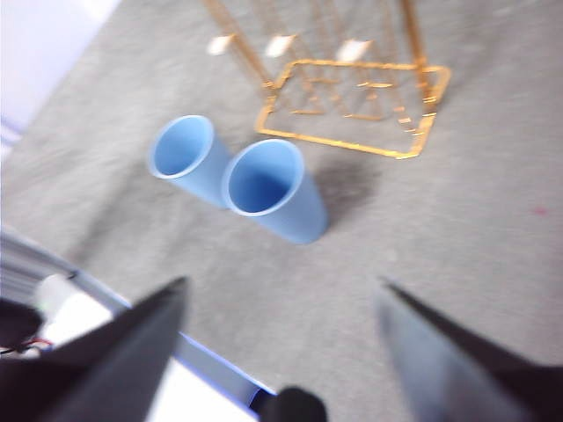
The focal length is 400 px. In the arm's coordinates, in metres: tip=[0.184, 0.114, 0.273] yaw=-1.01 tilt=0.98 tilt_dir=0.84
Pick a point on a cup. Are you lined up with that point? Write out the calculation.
Cup: pixel (268, 186)
Going straight down, the gripper lands at: (401, 391)
Error right in the picture ≈ -0.107 m
Error up in the picture ≈ 0.203 m
Picture right, in the arm's axes = (cos(yaw), sin(yaw)) = (cos(-1.01), sin(-1.01)) = (0.532, -0.847)
Picture up, in the arm's axes = (-sin(yaw), cos(yaw)) = (0.847, 0.532)
Move = error right × picture right + error up × picture up = -0.107 × (0.532, -0.847) + 0.203 × (0.847, 0.532) = (0.115, 0.199) m
Goal = tip + move = (0.184, 0.114) + (0.115, 0.199) = (0.299, 0.313) m
Distance to move = √(0.115² + 0.199²) = 0.230 m
Lined up (within 0.02 m)? 0.230 ≥ 0.02, so no
